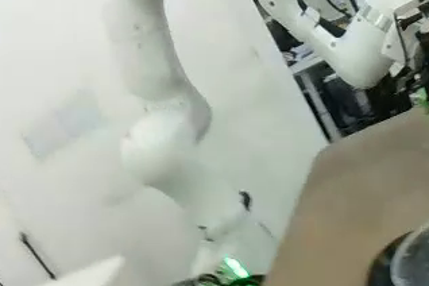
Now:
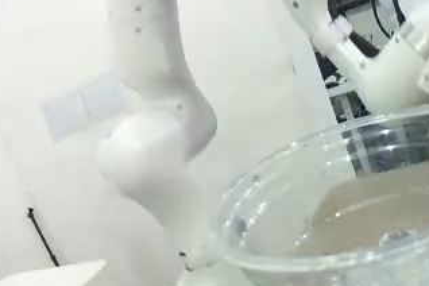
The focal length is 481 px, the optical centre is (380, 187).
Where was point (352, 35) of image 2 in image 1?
[321, 21]
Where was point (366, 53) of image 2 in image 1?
[334, 34]
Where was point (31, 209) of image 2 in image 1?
[23, 234]
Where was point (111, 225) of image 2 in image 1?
[105, 232]
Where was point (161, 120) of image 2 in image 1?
[170, 116]
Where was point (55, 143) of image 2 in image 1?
[39, 164]
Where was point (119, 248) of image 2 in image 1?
[116, 252]
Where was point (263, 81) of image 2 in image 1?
[231, 69]
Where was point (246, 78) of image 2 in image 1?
[214, 70]
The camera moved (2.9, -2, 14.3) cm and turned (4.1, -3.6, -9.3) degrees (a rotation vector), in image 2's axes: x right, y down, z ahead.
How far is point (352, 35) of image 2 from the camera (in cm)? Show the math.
Match in image 1: (321, 21)
Lens distortion: too large to triangulate
Depth by eye ~ 63.0 cm
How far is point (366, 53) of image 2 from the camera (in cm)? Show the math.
Match in image 1: (334, 34)
Lens distortion: too large to triangulate
Depth by eye ~ 63.0 cm
